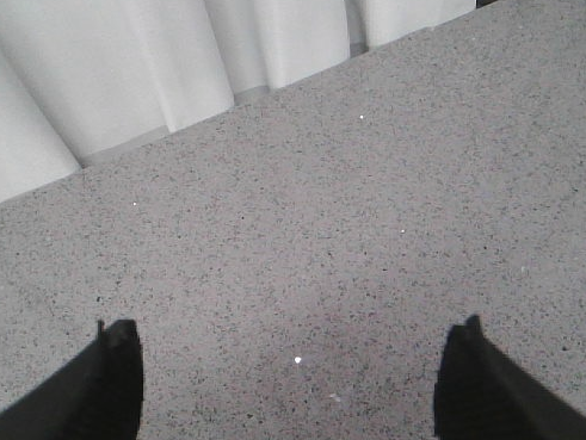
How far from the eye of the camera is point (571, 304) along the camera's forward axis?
1.484 ft

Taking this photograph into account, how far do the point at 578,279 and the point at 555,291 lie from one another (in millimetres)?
22

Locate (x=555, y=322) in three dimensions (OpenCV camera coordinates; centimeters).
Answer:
(19.6, 7.6, 44.6)

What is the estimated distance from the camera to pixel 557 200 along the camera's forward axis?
499 millimetres

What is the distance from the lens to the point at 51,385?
0.284 ft

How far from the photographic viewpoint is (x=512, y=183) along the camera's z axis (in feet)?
1.68

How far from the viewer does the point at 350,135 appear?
546 millimetres

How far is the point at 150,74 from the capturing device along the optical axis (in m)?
0.49

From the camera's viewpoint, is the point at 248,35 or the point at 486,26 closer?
the point at 248,35

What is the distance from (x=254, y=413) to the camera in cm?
42.2

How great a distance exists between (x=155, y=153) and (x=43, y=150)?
95 mm

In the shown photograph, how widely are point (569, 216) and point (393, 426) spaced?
0.23 meters

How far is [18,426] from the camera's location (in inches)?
2.99

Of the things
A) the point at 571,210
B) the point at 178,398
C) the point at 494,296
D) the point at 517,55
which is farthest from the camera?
the point at 517,55

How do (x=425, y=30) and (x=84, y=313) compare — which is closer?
(x=84, y=313)

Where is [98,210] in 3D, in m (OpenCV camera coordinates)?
(-0.170, -0.009, 0.517)

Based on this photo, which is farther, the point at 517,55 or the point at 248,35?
the point at 517,55

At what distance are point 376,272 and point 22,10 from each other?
33.0 centimetres

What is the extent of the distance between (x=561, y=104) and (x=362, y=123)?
187mm

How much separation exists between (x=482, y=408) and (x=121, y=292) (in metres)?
0.42

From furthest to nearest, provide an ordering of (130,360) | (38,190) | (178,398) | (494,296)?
(38,190) → (494,296) → (178,398) → (130,360)

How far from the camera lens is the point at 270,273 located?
47.7 cm

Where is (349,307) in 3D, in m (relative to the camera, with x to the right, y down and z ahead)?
(0.043, 0.067, 0.459)
